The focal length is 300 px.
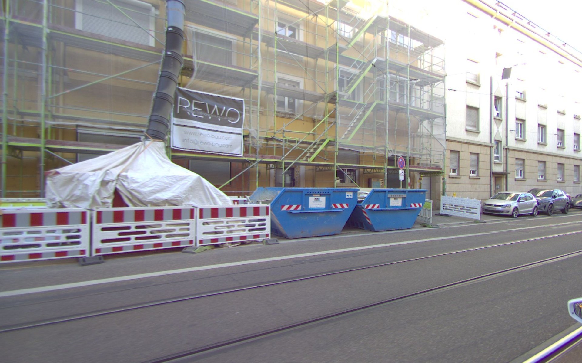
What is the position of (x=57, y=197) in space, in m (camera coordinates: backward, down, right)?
(-7.86, 0.35, -6.21)

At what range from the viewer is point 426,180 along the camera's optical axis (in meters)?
20.1

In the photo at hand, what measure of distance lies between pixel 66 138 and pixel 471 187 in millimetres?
23646

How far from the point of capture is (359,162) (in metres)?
13.8

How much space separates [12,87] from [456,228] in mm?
14510

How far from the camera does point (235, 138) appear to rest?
10523 millimetres

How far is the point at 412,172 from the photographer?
715 inches

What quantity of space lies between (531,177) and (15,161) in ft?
113

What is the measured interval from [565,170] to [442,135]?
78.9ft

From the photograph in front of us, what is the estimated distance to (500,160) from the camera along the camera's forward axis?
23886mm

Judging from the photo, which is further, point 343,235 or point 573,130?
point 573,130

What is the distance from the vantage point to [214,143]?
10.1 m

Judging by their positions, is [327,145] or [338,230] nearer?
[338,230]

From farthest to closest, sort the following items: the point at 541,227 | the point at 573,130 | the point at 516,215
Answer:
1. the point at 573,130
2. the point at 516,215
3. the point at 541,227

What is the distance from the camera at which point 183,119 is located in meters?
9.61

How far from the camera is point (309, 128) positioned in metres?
12.1

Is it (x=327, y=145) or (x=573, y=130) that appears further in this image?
(x=573, y=130)

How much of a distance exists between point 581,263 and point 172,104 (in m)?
10.9

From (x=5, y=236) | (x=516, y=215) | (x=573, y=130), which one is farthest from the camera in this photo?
(x=573, y=130)

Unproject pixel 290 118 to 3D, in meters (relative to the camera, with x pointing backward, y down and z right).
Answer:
(-14.01, -2.94, -0.12)

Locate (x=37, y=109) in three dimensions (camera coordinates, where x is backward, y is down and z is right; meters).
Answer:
(-7.88, -1.89, -6.74)

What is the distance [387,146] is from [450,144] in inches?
289

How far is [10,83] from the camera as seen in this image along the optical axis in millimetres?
8833
